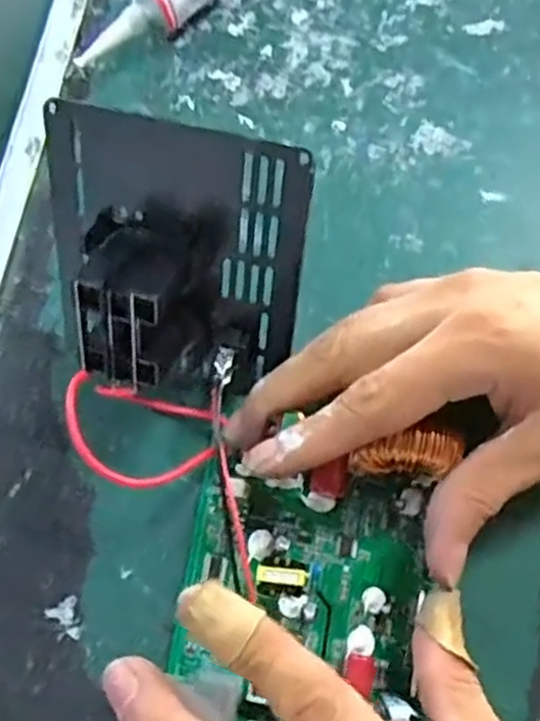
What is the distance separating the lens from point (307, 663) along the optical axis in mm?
189

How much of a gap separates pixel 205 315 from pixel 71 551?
10.2cm

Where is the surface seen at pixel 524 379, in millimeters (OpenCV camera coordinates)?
(78, 6, 218)

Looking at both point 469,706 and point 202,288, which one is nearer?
point 469,706

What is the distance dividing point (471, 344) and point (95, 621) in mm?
168

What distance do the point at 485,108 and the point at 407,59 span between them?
0.137 ft

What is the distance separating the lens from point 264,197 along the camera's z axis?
242 millimetres

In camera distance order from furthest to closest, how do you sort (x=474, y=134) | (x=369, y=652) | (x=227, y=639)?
(x=474, y=134)
(x=369, y=652)
(x=227, y=639)

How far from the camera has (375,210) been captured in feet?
1.026

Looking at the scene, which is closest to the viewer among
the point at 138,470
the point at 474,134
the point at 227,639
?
the point at 227,639

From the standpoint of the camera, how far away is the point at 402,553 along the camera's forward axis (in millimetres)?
261

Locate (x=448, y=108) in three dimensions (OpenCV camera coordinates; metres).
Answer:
(0.078, -0.109, 0.326)

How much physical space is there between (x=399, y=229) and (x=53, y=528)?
18.3cm

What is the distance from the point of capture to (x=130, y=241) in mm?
262

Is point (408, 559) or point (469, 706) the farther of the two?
point (408, 559)

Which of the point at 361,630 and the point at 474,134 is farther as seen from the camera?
the point at 474,134

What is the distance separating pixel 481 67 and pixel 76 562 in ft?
0.893

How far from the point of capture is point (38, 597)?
0.268 m

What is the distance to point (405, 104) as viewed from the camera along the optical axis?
0.328 metres

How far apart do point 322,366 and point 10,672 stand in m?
0.159

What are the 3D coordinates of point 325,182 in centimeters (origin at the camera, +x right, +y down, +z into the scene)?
(2.4, -7.6, 32.3)

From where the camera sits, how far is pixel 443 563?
0.231m

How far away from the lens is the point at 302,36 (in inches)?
13.57
